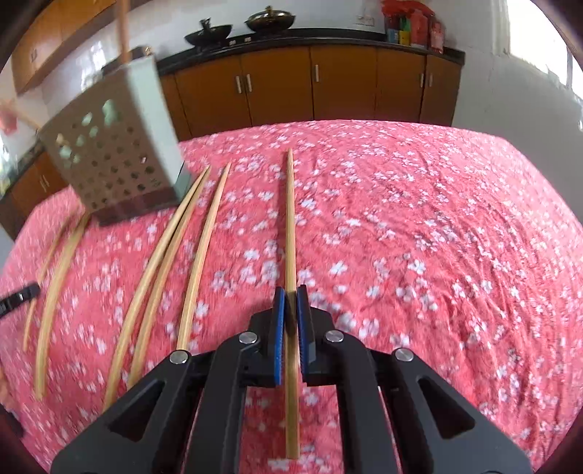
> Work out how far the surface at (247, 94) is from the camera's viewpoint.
about 108.1 cm
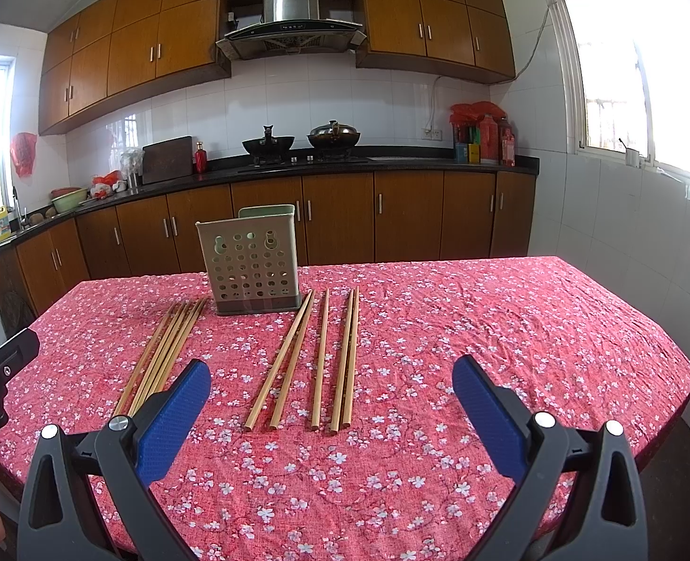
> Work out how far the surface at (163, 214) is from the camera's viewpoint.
about 137.7 cm
